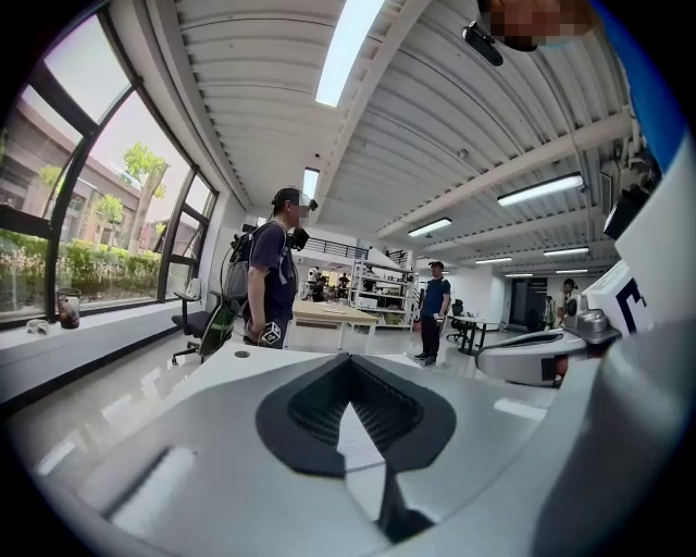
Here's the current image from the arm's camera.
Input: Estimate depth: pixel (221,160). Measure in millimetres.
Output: ~1924 millimetres
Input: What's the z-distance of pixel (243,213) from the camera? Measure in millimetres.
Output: ~3690 millimetres
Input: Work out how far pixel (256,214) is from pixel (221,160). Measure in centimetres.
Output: ~216.5 centimetres
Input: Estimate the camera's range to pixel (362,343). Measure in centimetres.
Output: ~310.1 centimetres
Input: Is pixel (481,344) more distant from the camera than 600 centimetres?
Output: no
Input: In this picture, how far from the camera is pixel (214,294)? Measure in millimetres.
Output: ~1649 millimetres
